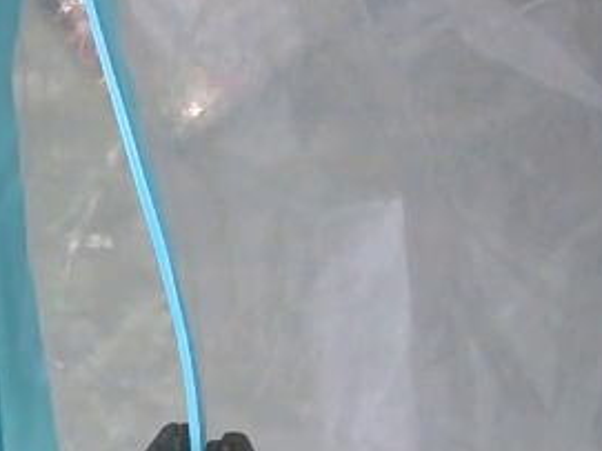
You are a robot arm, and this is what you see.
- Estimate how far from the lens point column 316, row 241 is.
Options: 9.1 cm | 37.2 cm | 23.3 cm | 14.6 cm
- 37.2 cm
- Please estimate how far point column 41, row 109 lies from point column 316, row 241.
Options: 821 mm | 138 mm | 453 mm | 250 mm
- 138 mm
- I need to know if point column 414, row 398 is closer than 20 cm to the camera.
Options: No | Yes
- No
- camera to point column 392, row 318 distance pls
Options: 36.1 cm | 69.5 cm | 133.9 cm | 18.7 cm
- 36.1 cm
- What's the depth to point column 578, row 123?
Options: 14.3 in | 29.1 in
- 14.3 in
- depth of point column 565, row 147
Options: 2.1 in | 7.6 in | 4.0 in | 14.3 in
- 14.3 in
